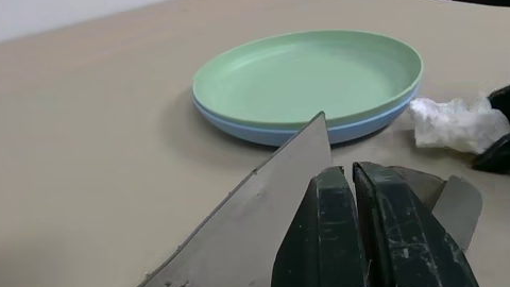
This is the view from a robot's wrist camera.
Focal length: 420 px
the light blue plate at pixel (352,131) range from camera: 280 mm
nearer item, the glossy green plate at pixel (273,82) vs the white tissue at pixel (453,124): the white tissue
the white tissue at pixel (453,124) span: 59 mm
